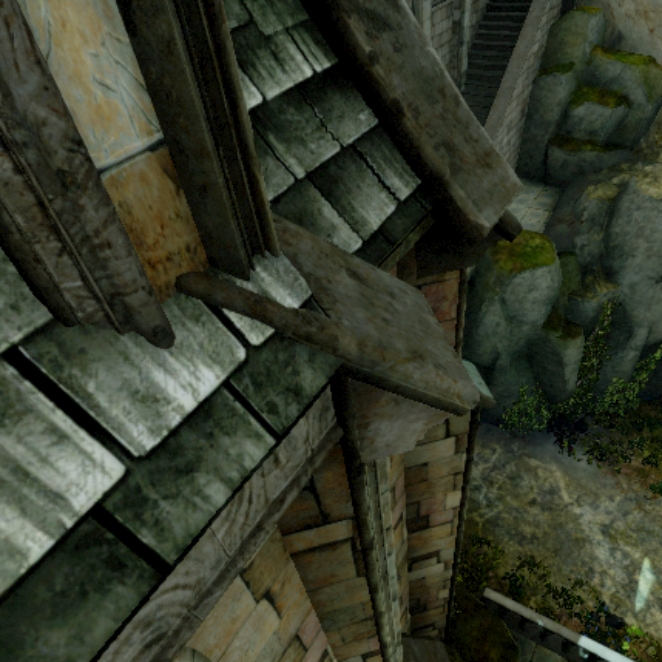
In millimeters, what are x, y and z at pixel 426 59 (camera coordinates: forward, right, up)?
(3804, 717, 1946)

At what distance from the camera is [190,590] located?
5.53 ft

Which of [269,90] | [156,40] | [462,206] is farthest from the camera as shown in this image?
[462,206]

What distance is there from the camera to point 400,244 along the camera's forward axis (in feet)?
11.1

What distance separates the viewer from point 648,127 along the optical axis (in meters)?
18.6

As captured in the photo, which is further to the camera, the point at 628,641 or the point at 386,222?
the point at 628,641

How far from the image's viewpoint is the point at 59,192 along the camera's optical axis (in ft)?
4.06

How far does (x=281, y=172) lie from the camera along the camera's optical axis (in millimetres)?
3014

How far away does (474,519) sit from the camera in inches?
606

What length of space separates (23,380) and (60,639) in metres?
0.65

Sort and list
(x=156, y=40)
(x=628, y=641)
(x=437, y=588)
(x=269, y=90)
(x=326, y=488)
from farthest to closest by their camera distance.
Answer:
(x=628, y=641) > (x=437, y=588) > (x=269, y=90) > (x=326, y=488) > (x=156, y=40)

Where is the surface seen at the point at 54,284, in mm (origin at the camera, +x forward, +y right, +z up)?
(1342, -695, 108)

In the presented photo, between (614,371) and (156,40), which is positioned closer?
(156,40)

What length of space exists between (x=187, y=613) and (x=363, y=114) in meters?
3.18

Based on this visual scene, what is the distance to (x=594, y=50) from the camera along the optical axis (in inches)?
721

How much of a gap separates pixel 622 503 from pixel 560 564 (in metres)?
3.50

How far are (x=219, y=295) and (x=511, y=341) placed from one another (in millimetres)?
15862

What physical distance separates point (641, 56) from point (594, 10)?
91.2 inches

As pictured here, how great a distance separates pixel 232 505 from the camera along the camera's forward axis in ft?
5.78

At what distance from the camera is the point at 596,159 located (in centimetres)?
1818

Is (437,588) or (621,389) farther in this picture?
(621,389)

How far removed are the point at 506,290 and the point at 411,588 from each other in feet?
32.0

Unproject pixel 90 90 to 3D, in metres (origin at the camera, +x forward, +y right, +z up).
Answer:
(1.26, -0.54, 0.54)
